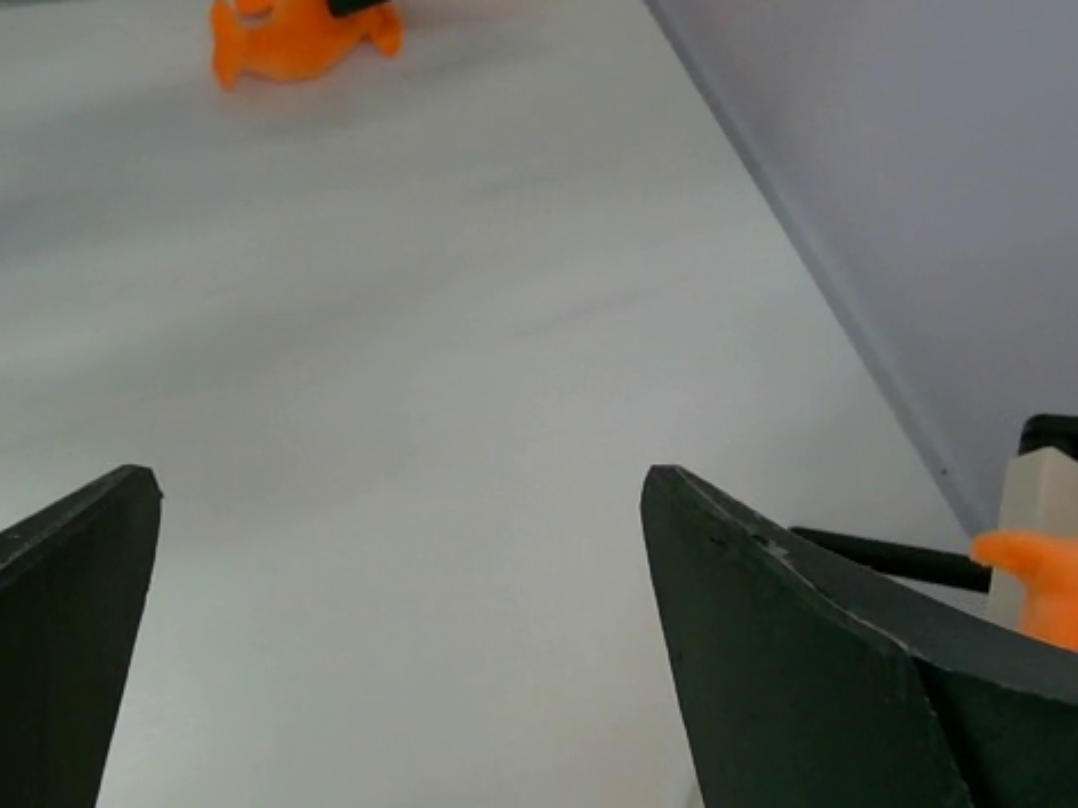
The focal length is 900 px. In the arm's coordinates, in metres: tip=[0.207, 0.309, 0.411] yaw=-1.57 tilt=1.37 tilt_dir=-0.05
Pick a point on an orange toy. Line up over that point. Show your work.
Orange toy: at (1074, 577)
Going straight down, the gripper lands at: (220, 731)
Error right in the image ≈ 0.278 m
Error up in the image ≈ 0.030 m
Image right, in the arm's axes = (cos(yaw), sin(yaw)) = (cos(-1.57), sin(-1.57)) = (0.001, -1.000)
Image up, in the arm's axes = (-sin(yaw), cos(yaw)) = (1.000, 0.001)
Move = error right * image right + error up * image up = 0.278 * (0.001, -1.000) + 0.030 * (1.000, 0.001) = (0.030, -0.278) m
Target = tip + move = (0.207, 0.309) + (0.030, -0.278) = (0.237, 0.031) m
Length of the move = sqrt(0.030^2 + (-0.278)^2) = 0.280 m
Lined up before moving (within 0.02 m)? 0.280 >= 0.02, so no
